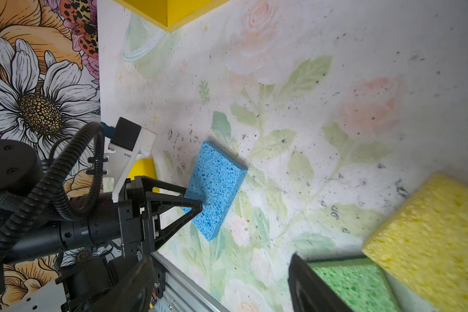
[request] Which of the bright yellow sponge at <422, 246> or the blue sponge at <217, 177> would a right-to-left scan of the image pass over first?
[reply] the bright yellow sponge
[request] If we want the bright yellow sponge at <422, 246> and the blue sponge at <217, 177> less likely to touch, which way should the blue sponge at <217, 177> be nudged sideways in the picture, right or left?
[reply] left
